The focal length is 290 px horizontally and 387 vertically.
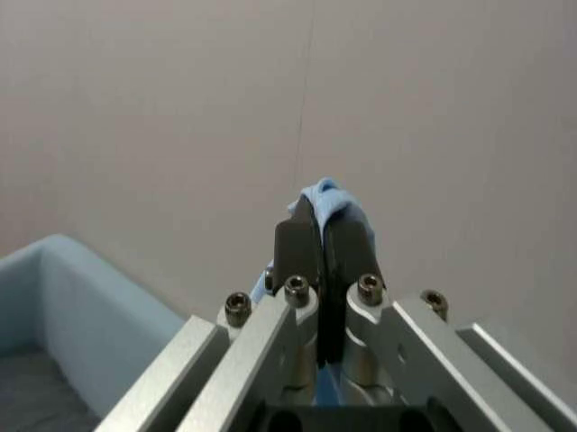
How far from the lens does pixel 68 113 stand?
1.31m

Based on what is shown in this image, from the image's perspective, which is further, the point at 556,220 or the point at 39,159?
the point at 39,159

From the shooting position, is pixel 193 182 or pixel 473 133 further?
pixel 193 182

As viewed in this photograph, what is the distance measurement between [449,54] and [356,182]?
0.841 feet

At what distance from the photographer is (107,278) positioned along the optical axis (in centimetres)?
112.0

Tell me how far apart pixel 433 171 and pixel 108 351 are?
1.16 metres

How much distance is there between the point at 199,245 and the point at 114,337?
456mm

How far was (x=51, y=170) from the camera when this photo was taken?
1419mm

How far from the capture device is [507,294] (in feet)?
1.74

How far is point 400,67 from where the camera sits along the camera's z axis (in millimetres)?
601

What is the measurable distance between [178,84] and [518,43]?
868 millimetres

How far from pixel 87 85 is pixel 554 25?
1474 mm

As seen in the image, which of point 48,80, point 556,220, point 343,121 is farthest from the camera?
point 48,80

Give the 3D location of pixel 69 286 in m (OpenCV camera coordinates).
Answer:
(-0.887, 0.211, 1.187)

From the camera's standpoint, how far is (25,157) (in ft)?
5.04

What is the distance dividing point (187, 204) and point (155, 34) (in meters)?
0.44

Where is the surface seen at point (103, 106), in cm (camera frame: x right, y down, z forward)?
(-72.9, -33.4, 115.6)

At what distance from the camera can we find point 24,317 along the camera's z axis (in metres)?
1.25

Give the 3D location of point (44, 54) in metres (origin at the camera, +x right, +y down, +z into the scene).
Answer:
(-1.127, -0.574, 1.350)

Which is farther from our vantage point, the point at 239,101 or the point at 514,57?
the point at 239,101

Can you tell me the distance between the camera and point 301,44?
0.71 metres

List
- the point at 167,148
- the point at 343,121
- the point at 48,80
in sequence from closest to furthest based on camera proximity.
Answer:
1. the point at 343,121
2. the point at 167,148
3. the point at 48,80

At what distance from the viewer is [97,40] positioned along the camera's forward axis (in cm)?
113.3
